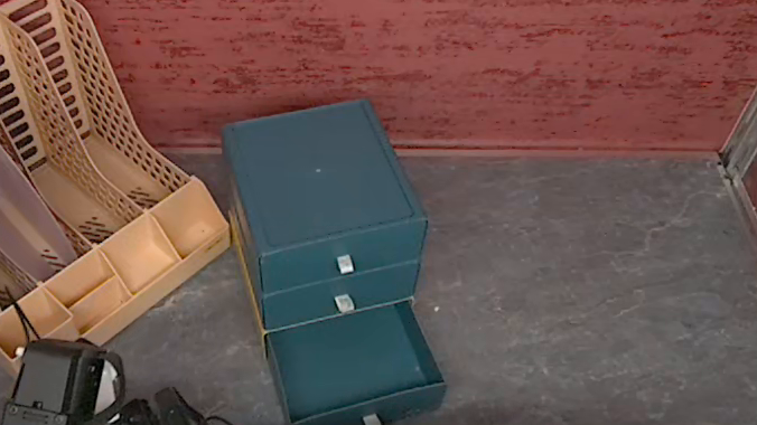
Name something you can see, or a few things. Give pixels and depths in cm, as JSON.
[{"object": "grey translucent folder", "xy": [35, 237], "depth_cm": 113.2}]
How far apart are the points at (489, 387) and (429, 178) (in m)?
0.357
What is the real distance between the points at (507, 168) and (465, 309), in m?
0.276
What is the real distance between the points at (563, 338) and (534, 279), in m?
0.094
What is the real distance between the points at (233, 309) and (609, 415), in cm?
48.2
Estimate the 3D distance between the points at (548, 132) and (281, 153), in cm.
52.1
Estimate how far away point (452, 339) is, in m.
1.034
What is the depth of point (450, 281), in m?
1.090
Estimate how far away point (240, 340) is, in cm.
103.3
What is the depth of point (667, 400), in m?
0.980
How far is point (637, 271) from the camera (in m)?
1.104
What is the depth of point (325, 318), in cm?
94.4
